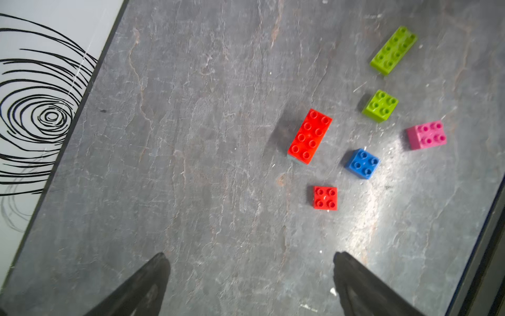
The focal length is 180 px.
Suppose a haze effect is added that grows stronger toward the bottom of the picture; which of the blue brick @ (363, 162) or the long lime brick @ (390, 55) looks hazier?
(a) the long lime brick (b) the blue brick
b
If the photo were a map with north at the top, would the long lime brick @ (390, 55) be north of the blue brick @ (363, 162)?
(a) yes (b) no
a
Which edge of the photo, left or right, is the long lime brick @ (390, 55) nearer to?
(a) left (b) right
b
